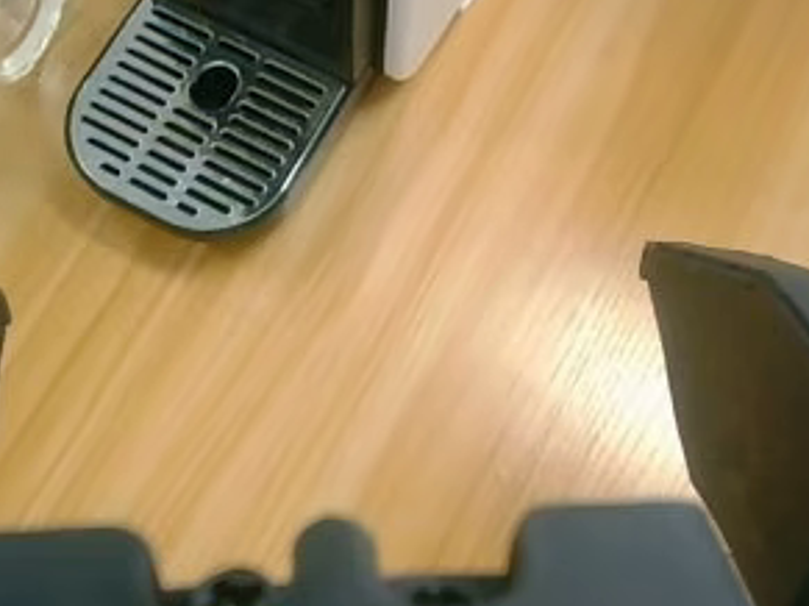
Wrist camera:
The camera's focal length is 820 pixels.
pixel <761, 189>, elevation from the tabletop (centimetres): 0.0
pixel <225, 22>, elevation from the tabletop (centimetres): 2.6
